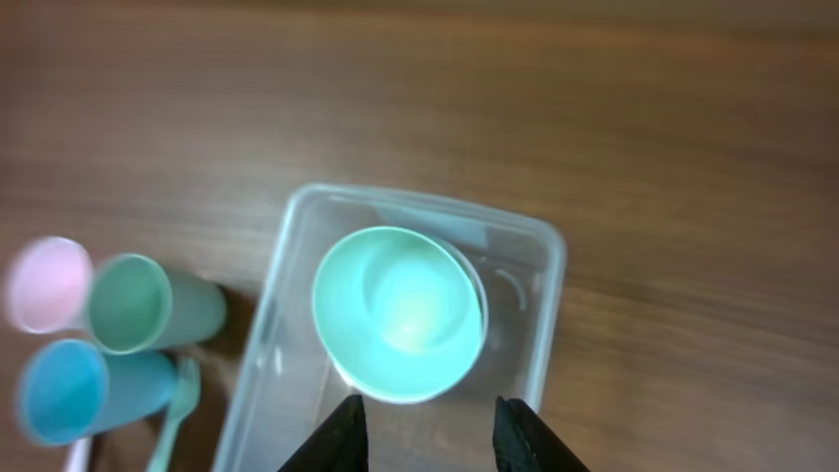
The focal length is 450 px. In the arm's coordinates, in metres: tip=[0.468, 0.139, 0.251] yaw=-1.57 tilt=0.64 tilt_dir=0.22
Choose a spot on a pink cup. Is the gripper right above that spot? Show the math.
Pink cup: pixel (50, 270)
Where the gripper would land: (498, 359)
Error right in the image ≈ -0.360 m
Error up in the image ≈ 0.067 m
Image right, in the arm's axes = (cos(yaw), sin(yaw)) = (cos(-1.57), sin(-1.57)) = (0.001, -1.000)
Image up, in the arm's axes = (-sin(yaw), cos(yaw)) = (1.000, 0.001)
Move = error right · image right + error up · image up = -0.360 · (0.001, -1.000) + 0.067 · (1.000, 0.001) = (0.067, 0.360) m
Target = tip + move = (0.468, 0.139) + (0.067, 0.360) = (0.535, 0.499) m
Length of the move = √(0.067² + 0.360²) = 0.366 m
Lined up (within 0.02 m)? 0.366 ≥ 0.02, so no
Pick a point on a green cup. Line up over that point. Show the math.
Green cup: pixel (144, 288)
Where the gripper would land: (498, 359)
Error right in the image ≈ -0.292 m
Error up in the image ≈ 0.054 m
Image right, in the arm's axes = (cos(yaw), sin(yaw)) = (cos(-1.57), sin(-1.57)) = (0.001, -1.000)
Image up, in the arm's axes = (-sin(yaw), cos(yaw)) = (1.000, 0.001)
Move = error right · image right + error up · image up = -0.292 · (0.001, -1.000) + 0.054 · (1.000, 0.001) = (0.054, 0.292) m
Target = tip + move = (0.468, 0.139) + (0.054, 0.292) = (0.522, 0.431) m
Length of the move = √(0.054² + 0.292²) = 0.297 m
Lined up already (within 0.02 m)? 0.297 ≥ 0.02, so no
